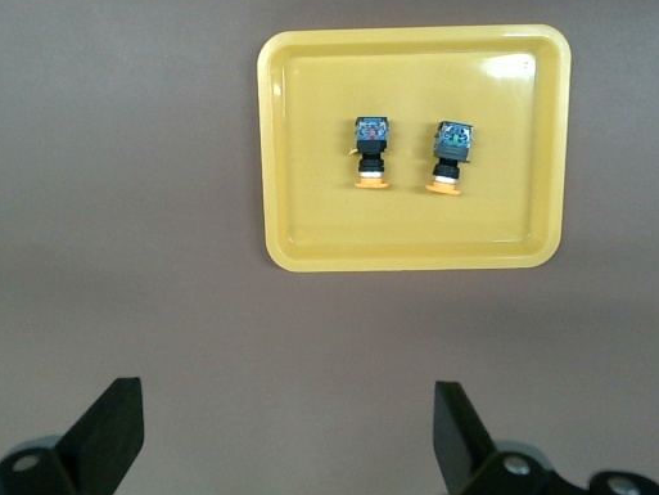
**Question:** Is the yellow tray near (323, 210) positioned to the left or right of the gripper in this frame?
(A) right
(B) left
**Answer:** A

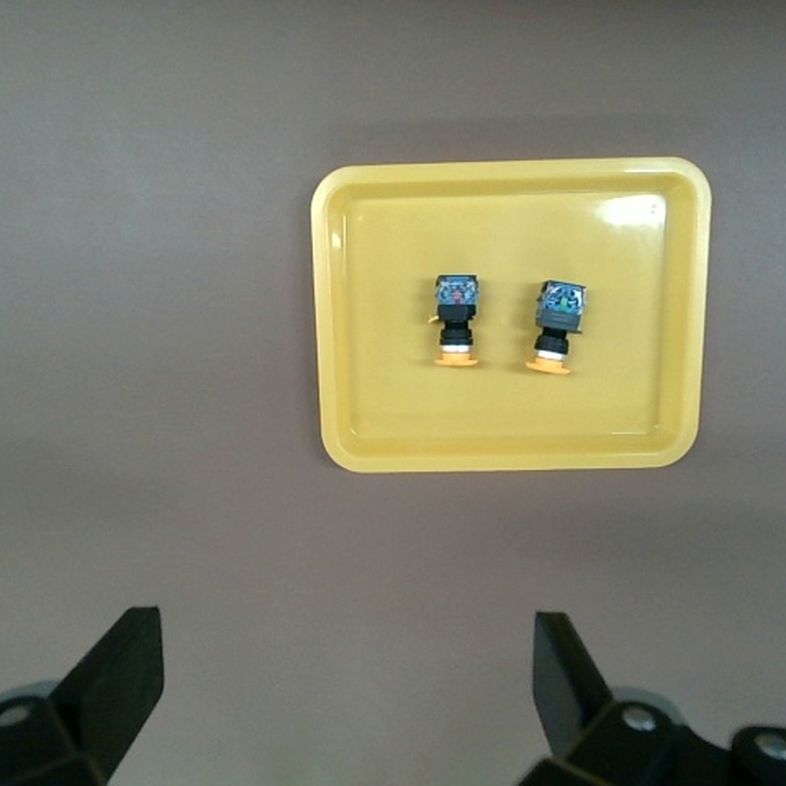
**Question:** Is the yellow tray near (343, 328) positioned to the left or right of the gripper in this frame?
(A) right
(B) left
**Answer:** B

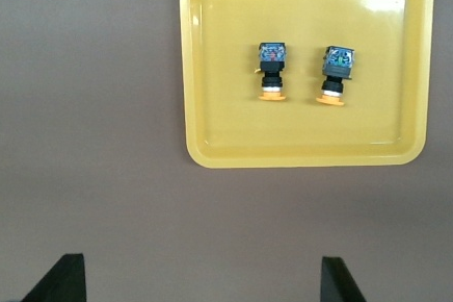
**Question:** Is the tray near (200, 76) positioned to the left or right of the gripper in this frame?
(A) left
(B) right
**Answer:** A

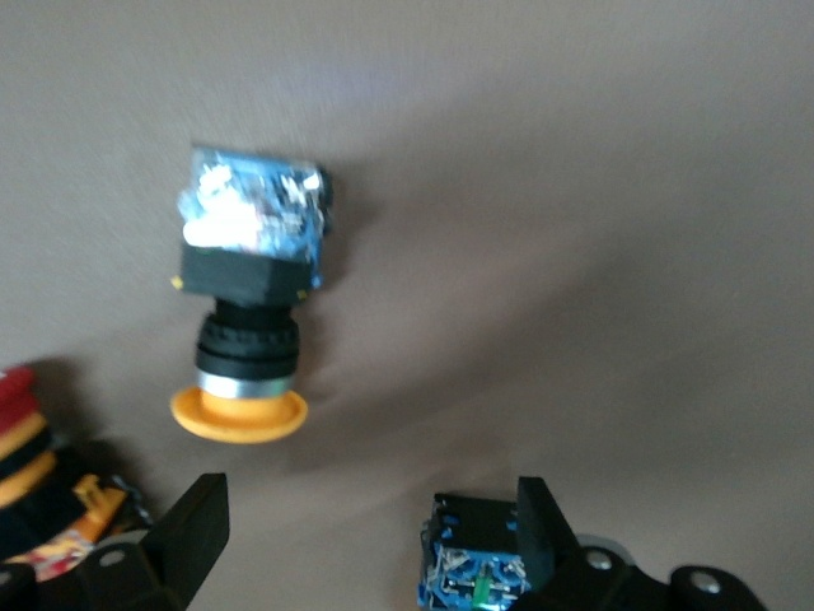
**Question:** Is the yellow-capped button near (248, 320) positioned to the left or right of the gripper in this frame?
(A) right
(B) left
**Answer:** B

